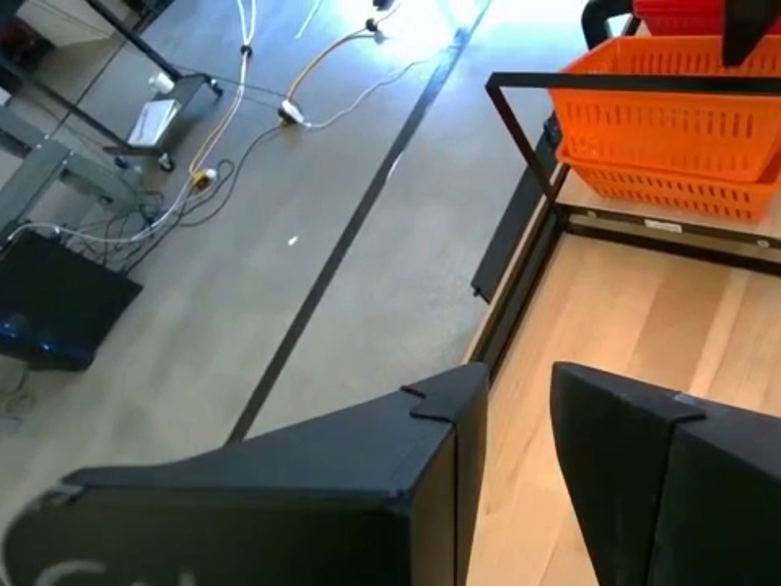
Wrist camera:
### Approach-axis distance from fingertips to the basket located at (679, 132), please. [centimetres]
Around 28.0 centimetres forward.

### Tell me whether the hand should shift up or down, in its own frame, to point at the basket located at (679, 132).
The gripper should go up.

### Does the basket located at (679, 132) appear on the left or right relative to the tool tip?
Right, judging by the image.

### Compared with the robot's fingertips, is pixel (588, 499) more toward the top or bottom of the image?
Pixel (588, 499) is closer to the bottom edge than the robot's fingertips.

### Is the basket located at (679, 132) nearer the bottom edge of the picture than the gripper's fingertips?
No.

